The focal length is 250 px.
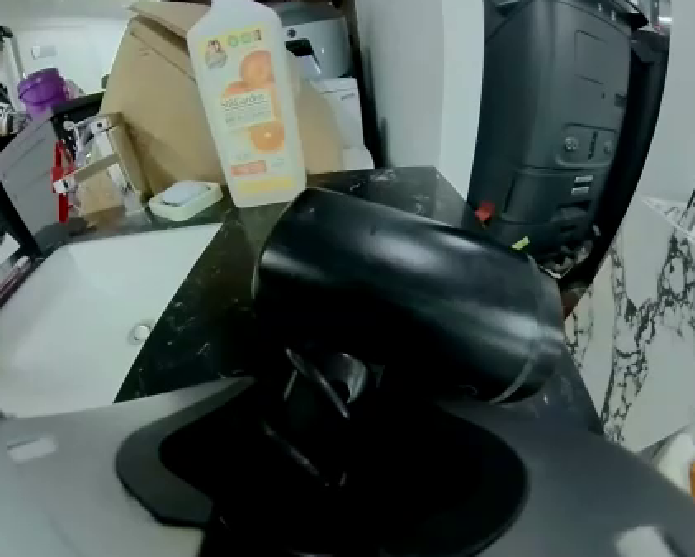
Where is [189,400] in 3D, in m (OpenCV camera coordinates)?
(-0.048, 0.039, 0.065)

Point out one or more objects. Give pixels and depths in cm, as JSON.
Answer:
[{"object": "black hair dryer", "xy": [410, 291], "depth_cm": 7.9}]

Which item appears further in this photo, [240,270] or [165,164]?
[165,164]

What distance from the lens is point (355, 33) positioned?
153.2cm

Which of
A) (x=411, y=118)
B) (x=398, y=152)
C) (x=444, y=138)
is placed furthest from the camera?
(x=398, y=152)

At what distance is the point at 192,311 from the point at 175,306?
20mm

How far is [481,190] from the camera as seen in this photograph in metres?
0.77

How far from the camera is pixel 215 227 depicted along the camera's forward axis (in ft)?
0.93

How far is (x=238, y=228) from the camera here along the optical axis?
0.26 meters

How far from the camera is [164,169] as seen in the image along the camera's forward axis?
1.138ft

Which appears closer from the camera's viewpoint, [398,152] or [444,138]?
[444,138]

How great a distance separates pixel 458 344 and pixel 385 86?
138.8cm

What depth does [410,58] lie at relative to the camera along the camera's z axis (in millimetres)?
611

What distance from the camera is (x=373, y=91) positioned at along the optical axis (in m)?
1.41

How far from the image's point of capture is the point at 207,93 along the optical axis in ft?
0.65

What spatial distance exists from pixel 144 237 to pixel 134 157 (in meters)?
0.16

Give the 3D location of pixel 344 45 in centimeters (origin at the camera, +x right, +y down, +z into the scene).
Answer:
(0.9, -116.1, 96.4)

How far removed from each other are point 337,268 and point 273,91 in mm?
235
